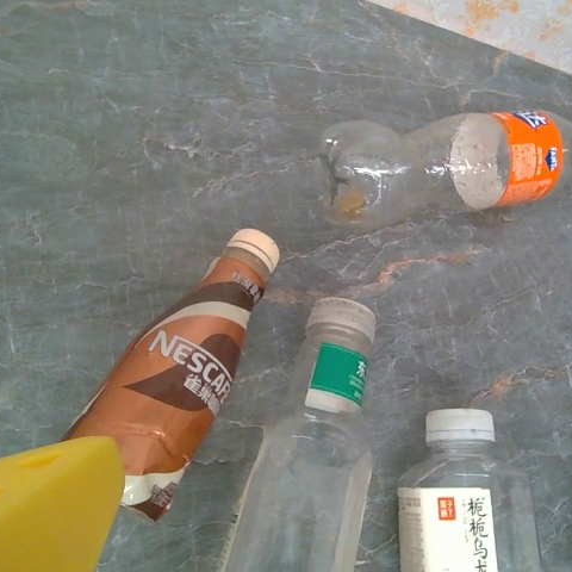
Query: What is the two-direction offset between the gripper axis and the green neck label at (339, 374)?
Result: 0.8 cm left; 8.0 cm down
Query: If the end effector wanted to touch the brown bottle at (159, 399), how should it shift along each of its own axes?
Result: 8.8 cm left; 6.5 cm down; 9.6 cm forward
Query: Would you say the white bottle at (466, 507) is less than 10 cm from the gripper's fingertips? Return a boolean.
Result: False
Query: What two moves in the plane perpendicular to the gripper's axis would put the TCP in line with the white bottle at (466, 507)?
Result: 5.9 cm right; 13.8 cm down
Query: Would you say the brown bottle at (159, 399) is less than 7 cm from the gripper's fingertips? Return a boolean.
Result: False
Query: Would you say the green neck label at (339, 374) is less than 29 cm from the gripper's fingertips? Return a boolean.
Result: True
